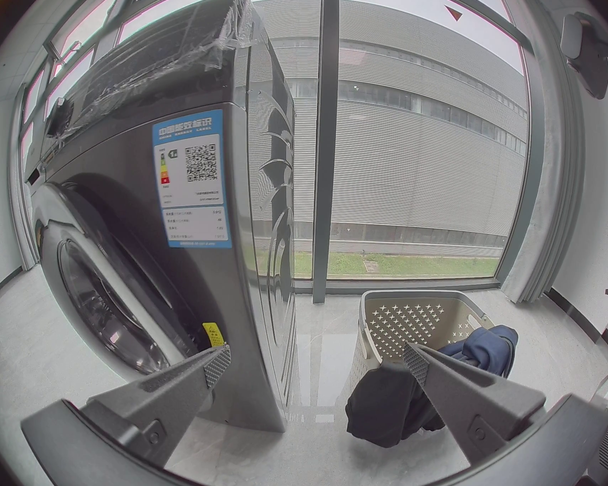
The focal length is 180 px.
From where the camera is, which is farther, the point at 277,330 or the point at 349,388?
the point at 349,388

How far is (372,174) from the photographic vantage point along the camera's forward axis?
33.89 inches

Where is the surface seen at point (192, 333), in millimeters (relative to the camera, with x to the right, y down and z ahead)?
(-130, 102, 180)

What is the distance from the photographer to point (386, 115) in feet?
2.448

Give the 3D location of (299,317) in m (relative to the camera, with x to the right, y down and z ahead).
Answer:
(-0.023, 0.364, 0.867)

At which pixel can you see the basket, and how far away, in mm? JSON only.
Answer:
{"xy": [415, 321], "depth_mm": 517}

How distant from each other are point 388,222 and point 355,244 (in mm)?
218

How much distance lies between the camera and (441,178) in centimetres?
84.0

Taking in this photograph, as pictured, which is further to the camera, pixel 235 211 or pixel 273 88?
pixel 273 88

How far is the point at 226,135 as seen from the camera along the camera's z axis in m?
0.120

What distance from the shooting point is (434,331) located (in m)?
0.521

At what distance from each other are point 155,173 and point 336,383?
73.2 centimetres

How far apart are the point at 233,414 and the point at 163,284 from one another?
0.407 metres

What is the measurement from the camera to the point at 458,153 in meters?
0.775

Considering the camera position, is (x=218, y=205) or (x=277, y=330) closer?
(x=218, y=205)

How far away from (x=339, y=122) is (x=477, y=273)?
56.08 inches

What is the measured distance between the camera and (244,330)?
0.192m

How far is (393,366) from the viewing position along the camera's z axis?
268 mm
